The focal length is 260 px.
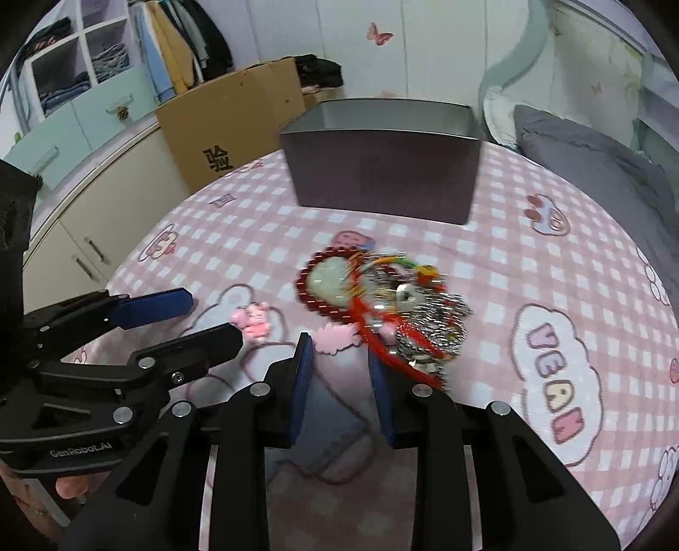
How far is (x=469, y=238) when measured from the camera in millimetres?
165

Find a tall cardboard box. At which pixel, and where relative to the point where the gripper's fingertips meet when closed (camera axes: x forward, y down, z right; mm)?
[229, 127], offset (532, -490, -333)

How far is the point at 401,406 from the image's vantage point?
0.075m

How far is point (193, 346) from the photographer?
95 millimetres

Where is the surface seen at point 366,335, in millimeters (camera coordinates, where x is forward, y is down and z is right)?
(123, 28, 13)

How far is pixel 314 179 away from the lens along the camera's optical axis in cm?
18.8

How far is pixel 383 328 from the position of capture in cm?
12.5

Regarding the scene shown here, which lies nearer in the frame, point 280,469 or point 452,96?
point 280,469

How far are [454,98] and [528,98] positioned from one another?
40.9 centimetres

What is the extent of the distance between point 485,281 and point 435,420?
10.6cm

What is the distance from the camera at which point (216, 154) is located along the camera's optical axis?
749mm

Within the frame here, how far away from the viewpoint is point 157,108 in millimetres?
607

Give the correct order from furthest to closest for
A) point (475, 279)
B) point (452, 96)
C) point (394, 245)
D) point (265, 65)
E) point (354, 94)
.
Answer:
1. point (354, 94)
2. point (452, 96)
3. point (265, 65)
4. point (394, 245)
5. point (475, 279)

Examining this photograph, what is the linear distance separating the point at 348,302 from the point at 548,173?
278mm

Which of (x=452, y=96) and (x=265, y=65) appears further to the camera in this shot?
(x=452, y=96)

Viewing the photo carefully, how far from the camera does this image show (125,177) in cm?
61.1

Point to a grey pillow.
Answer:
(586, 170)

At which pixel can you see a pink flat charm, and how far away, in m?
[338, 339], 0.133 m

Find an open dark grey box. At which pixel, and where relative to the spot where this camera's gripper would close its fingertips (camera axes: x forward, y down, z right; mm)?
[382, 178], offset (40, -103, 29)

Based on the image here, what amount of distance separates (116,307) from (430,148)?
0.212 meters

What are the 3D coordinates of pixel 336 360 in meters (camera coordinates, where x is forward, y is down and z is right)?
(0.126, 0.042, -0.001)

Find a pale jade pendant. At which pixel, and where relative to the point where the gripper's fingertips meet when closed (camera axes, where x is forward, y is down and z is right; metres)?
(327,280), offset (0.025, -0.034, -0.008)

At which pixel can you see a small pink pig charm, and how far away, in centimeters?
(253,322), 14.6 centimeters
